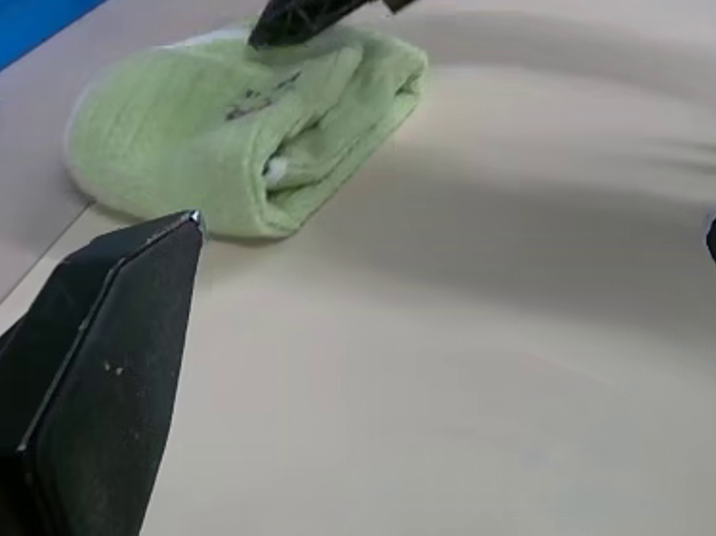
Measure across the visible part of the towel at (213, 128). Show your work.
True span ≈ 16.1 cm
Edges: (71, 121), (389, 138)
Span in the image = √((389 − 71)² + (138 − 121)²) = 318 px
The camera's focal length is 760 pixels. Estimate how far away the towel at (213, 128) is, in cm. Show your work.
Distance = focal length × true span / span in the image = 760 × 16.1 / 318 = 38.5 cm
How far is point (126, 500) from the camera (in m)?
0.074
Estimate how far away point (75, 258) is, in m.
0.079
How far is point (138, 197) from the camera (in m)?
0.360
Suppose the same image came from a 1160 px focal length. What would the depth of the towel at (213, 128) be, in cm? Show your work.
Distance = focal length × true span / span in the image = 1160 × 16.1 / 318 = 58.7 cm
